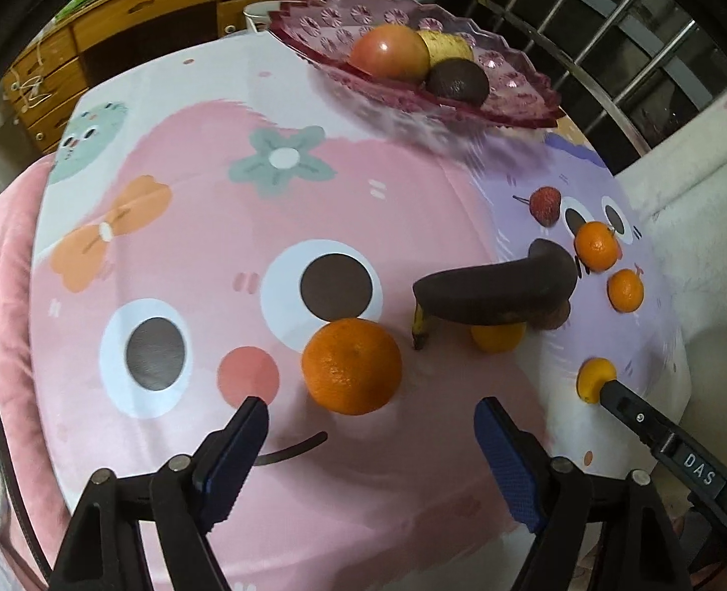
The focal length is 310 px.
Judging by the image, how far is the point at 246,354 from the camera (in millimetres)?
150

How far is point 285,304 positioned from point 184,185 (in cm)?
11.5

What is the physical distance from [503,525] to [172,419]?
211 mm

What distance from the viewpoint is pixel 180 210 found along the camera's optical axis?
0.169m

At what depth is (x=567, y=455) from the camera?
0.165m

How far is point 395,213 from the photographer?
197mm

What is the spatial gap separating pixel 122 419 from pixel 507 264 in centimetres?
22.8

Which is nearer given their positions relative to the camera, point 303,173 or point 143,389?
point 143,389

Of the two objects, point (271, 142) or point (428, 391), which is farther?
point (271, 142)

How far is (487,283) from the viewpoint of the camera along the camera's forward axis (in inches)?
5.38

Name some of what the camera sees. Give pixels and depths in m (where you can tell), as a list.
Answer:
- pink cushion [1, 262]
- purple glass dish [509, 95]
- orange tangerine [351, 366]: 0.125 m
- wooden desk [121, 37]
- apple [390, 52]
- yellow fruit [499, 337]: 0.157 m

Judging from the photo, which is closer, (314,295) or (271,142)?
(314,295)

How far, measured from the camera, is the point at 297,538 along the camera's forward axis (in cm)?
12.2

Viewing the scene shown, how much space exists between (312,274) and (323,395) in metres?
0.073

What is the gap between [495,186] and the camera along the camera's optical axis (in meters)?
0.229

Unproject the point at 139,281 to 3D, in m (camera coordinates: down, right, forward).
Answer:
(-0.011, -0.136, 0.150)

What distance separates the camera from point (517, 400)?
171 millimetres

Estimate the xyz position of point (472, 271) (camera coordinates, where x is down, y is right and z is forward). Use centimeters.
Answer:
(-1.3, 5.4, 14.5)
